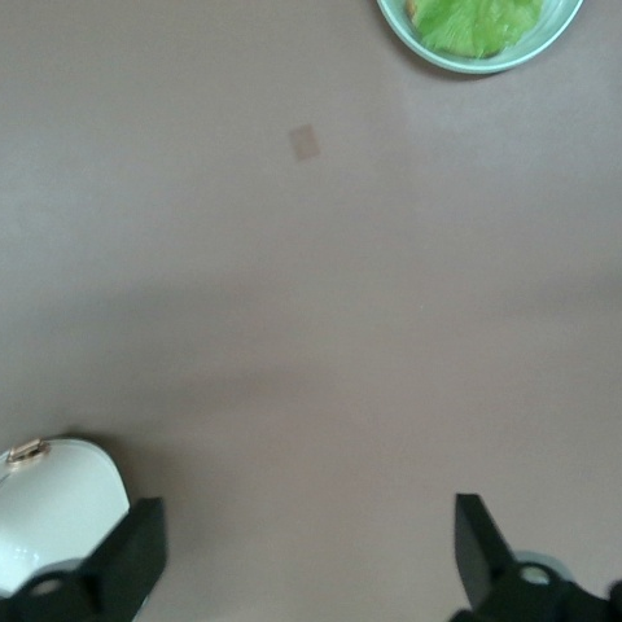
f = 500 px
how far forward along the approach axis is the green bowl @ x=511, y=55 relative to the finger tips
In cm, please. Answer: 32cm
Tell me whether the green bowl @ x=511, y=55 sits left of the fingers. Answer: no
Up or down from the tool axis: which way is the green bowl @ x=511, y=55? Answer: up
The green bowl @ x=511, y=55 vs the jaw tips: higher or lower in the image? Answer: higher
